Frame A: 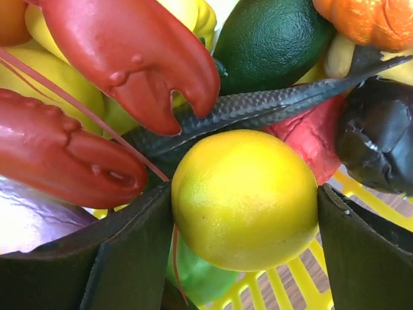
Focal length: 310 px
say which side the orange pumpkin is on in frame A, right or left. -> right
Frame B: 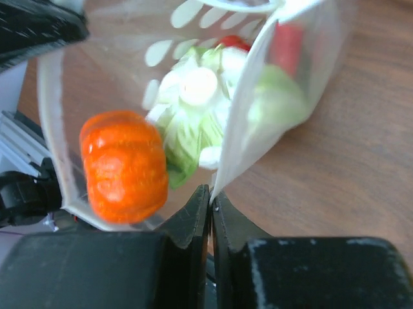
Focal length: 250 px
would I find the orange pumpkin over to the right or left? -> left
